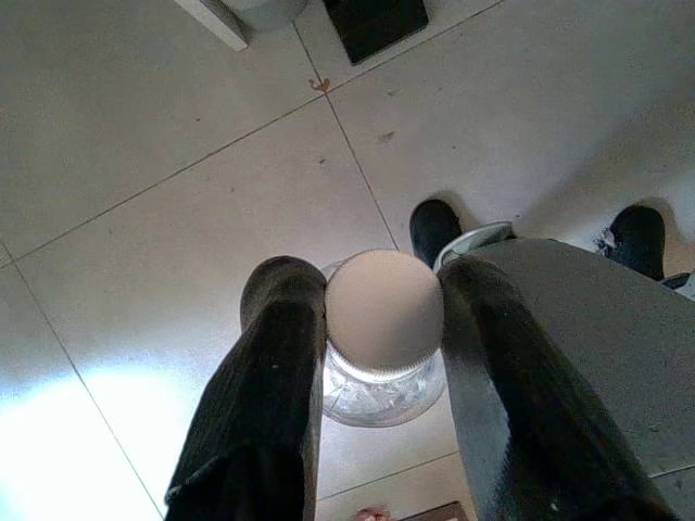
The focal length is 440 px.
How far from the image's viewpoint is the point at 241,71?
2.105ft

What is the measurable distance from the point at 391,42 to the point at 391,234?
0.861ft

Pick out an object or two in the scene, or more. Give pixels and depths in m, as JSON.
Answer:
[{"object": "pale round lid", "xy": [384, 326], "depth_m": 0.092}]

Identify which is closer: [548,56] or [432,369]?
[432,369]

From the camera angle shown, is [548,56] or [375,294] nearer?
[375,294]

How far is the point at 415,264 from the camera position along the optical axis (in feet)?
0.32

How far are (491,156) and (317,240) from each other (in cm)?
27.3

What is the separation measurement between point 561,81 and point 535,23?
8.5cm

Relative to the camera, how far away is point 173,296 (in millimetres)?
699

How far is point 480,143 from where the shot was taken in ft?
2.03

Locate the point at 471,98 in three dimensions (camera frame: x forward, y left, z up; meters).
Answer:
(0.610, -0.166, 0.221)

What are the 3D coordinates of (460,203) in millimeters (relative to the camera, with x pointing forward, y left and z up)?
(634, -157, 79)

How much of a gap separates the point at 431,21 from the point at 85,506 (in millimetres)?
1022

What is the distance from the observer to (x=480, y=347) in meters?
0.07

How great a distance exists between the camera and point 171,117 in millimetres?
657

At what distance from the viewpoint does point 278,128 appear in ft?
2.13

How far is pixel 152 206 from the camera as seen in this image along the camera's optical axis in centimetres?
68.4

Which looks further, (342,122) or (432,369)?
(342,122)
